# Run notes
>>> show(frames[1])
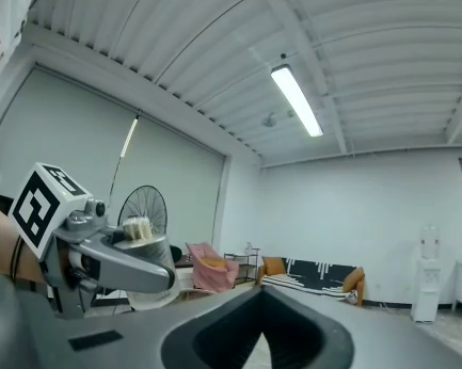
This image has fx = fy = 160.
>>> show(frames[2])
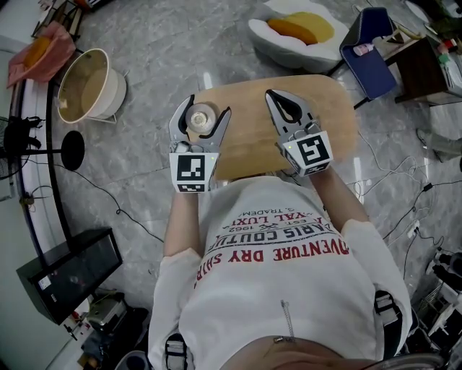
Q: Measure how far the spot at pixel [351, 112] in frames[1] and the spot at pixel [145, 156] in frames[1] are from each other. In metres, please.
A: It's about 3.04 m.
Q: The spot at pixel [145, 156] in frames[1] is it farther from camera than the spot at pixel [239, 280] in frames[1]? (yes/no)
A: no
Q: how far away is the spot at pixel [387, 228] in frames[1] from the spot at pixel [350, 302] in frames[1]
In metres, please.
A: Around 1.37 m.
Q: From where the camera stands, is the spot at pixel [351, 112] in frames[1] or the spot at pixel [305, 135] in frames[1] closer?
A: Looks like the spot at pixel [351, 112] in frames[1].
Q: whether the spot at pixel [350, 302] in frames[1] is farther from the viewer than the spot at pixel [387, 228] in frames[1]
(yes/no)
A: no
